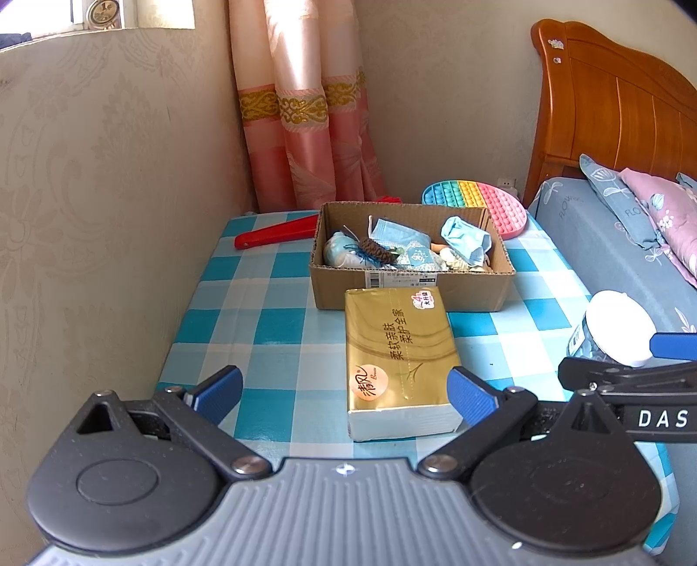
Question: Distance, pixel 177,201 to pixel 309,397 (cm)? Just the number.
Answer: 29.6

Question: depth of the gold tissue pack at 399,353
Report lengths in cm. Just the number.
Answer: 25.8

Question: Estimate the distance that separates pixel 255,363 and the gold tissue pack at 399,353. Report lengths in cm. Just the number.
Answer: 16.0

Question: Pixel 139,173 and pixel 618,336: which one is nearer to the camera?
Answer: pixel 618,336

